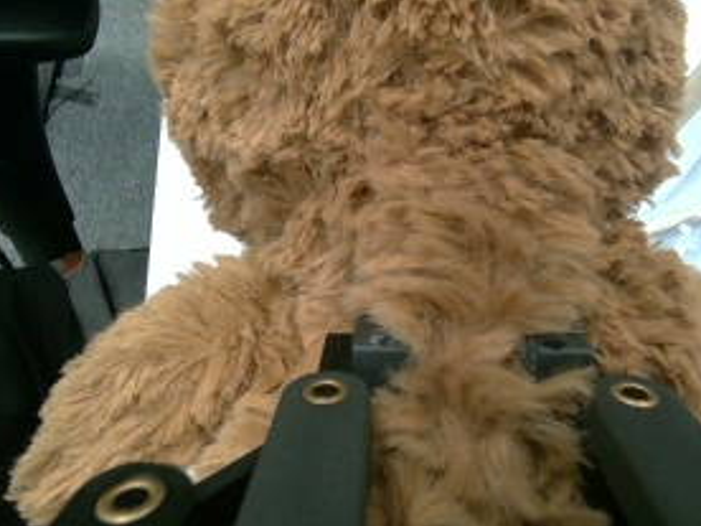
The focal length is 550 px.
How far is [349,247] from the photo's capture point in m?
0.099

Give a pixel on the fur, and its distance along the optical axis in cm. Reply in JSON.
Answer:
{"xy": [427, 212], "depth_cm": 8.9}

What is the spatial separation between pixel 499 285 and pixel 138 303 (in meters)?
0.369

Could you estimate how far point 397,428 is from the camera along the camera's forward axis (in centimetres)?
7.7

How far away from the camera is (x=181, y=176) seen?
33.1cm

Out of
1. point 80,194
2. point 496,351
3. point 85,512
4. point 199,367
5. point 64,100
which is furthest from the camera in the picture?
point 64,100

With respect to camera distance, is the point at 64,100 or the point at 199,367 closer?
the point at 199,367

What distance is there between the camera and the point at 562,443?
0.073 meters

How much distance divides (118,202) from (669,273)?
1178 millimetres

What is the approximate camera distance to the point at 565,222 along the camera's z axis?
90mm

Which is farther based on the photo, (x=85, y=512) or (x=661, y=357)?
(x=661, y=357)

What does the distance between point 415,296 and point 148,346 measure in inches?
2.22

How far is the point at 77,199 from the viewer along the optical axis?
3.775 ft

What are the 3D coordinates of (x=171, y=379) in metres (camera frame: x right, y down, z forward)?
(-0.033, 0.021, 0.104)

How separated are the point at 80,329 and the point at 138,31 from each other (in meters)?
1.228

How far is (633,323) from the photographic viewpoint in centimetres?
9.7

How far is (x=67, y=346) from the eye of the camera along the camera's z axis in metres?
0.375

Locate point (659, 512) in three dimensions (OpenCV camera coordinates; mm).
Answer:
(31, 25, 53)
